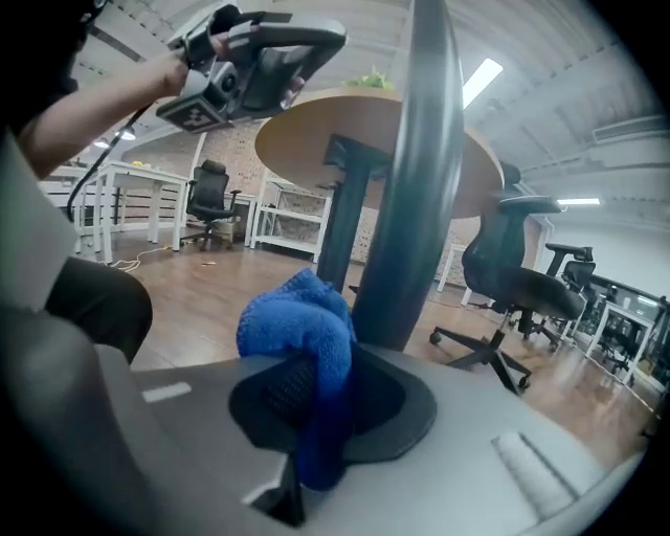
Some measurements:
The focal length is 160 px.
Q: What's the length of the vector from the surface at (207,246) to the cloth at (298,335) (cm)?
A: 227.7 centimeters
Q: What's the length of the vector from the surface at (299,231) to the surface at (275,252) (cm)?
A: 67.5 centimeters
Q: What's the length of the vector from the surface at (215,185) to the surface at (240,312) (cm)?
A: 204.5 centimeters
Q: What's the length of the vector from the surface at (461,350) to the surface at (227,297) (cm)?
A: 143.8 centimeters
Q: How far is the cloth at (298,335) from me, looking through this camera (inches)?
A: 3.3 inches
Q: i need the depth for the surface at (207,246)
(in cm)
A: 166.0 centimeters
